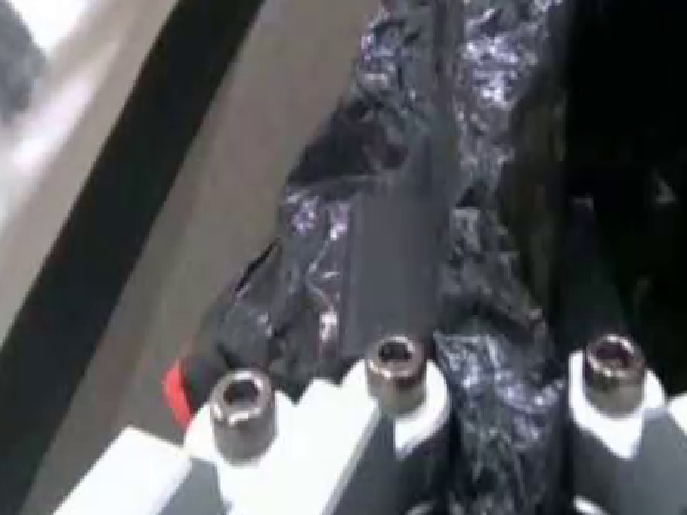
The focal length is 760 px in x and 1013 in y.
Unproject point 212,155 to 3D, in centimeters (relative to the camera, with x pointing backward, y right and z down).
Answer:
(-49.7, -8.5, -5.1)

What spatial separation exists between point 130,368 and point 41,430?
7.1 centimetres

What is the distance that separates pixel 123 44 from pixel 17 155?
0.247 feet

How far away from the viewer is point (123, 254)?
1.379ft

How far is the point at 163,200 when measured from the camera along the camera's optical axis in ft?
1.47

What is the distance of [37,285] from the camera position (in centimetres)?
36.9

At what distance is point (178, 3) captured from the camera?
44.9 cm

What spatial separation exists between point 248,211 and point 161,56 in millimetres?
128

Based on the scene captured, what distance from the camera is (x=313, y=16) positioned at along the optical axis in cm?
60.0

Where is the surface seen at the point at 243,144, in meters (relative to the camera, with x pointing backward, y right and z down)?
(-0.531, -0.069, -0.060)

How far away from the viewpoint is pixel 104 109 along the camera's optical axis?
0.38 m

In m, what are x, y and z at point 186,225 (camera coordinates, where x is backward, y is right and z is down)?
(-0.478, -0.097, -0.016)

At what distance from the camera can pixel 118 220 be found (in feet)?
1.36

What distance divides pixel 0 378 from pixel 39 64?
114 millimetres

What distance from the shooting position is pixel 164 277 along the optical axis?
18.25 inches

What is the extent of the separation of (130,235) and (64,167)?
77mm

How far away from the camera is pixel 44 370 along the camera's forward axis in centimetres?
37.8
